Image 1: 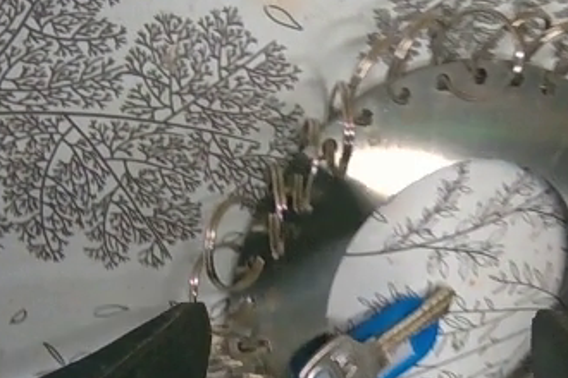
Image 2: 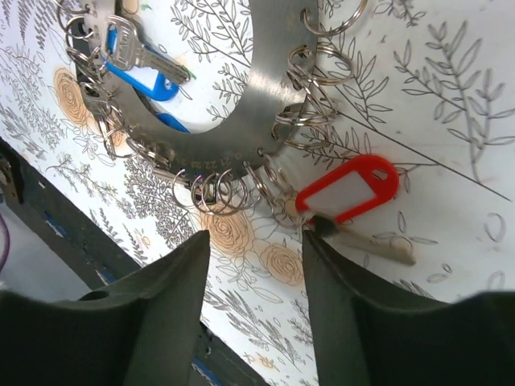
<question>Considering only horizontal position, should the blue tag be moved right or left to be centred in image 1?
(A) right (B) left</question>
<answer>(B)</answer>
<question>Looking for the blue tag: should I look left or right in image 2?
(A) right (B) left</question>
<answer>(B)</answer>
